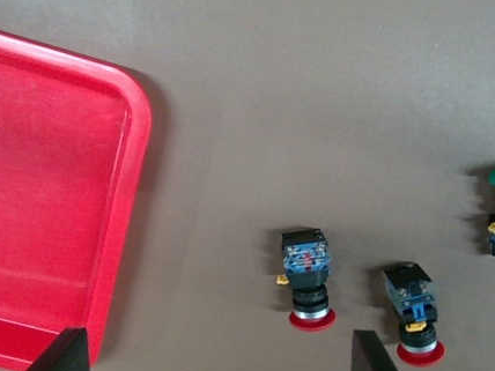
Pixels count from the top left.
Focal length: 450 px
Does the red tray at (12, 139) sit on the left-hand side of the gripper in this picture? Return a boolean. True
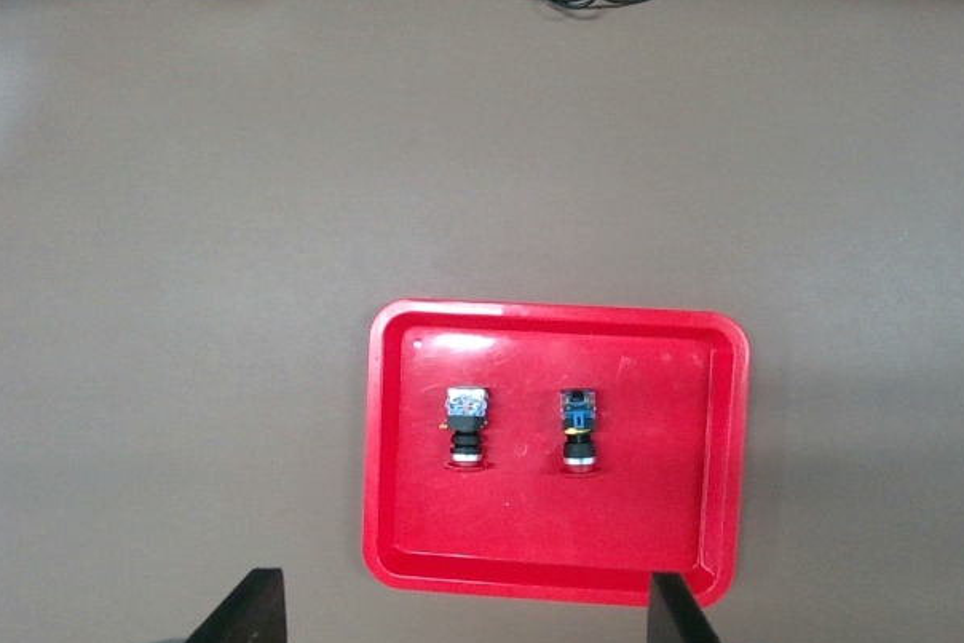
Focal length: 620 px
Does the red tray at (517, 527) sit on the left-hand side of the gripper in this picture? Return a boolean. False
